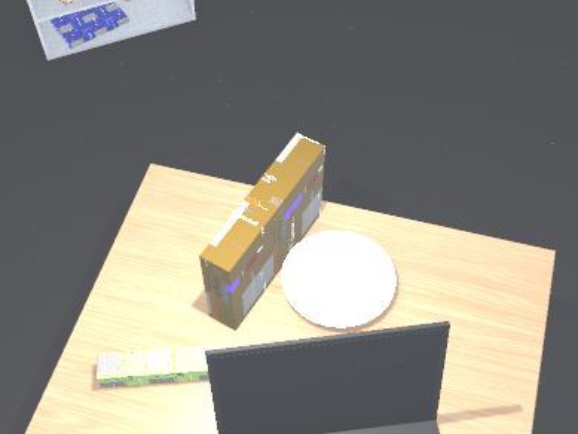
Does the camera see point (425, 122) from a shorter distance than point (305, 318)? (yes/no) no
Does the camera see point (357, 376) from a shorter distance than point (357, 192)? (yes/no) yes
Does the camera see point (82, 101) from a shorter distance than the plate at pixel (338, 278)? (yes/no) no
